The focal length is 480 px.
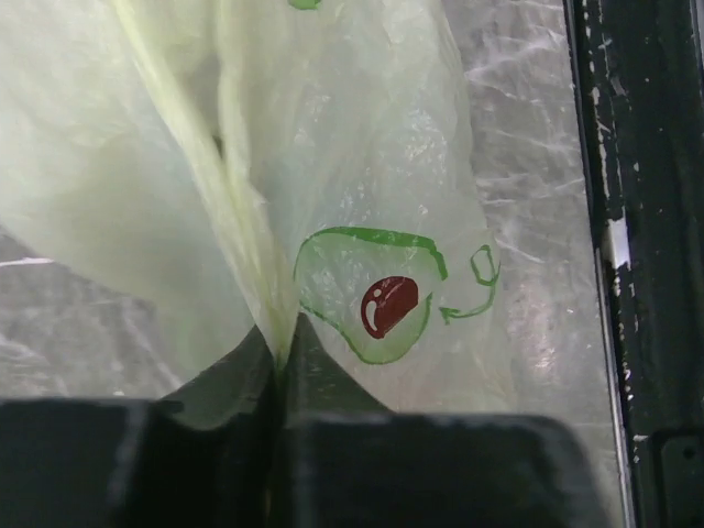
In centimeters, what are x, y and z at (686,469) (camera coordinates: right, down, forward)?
(20.2, 12.4, 30.3)

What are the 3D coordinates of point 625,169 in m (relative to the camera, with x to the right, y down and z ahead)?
(0.168, -0.058, 0.308)

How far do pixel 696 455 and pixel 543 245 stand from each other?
154mm

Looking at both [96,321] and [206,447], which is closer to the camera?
[206,447]

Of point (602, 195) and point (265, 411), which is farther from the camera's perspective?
point (602, 195)

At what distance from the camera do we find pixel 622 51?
1.013ft

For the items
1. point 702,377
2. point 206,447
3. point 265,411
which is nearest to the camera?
point 206,447

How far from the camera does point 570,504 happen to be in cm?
3.2

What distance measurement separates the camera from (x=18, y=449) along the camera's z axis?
0.098 ft

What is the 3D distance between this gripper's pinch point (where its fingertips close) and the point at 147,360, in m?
0.214

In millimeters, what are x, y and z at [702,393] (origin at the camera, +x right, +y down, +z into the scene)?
(210, 78, 303)

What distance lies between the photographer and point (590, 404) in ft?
1.012

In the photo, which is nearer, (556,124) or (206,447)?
(206,447)

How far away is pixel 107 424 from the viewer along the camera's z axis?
0.032 meters

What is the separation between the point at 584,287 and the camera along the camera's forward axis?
1.015 feet

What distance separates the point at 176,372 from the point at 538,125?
28.8 cm

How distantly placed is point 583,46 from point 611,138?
0.060m

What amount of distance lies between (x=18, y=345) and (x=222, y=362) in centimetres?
31.2

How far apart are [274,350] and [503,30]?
29.1 cm

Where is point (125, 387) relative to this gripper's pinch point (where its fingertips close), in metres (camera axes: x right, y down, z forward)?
(-0.138, 0.068, 0.170)

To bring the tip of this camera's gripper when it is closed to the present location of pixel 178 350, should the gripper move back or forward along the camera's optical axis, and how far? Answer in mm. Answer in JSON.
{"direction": "forward", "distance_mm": 166}

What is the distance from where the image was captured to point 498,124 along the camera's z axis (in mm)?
313

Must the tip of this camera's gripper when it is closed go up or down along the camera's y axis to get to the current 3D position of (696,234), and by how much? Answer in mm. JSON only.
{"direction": "up", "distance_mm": 36}

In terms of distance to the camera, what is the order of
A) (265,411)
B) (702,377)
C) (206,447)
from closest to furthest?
(206,447)
(265,411)
(702,377)

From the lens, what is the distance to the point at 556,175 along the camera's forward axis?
0.311 metres

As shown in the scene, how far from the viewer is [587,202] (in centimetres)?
31.0

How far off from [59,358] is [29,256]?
0.077 meters
